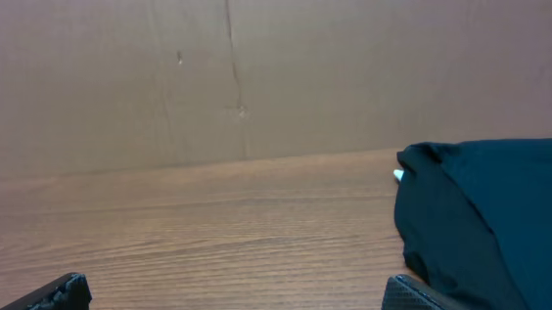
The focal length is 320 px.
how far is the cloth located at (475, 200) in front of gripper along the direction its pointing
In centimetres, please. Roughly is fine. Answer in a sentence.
The cloth located at (475, 200) lies ahead of the gripper tips, along the gripper axis, by 27 centimetres.
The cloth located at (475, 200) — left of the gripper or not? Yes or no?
No
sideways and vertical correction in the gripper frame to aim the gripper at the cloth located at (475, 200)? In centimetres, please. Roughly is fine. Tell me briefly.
Go 29 centimetres to the right and 12 centimetres down.
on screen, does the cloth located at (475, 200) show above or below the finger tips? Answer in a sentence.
The cloth located at (475, 200) appears above the finger tips in the frame.
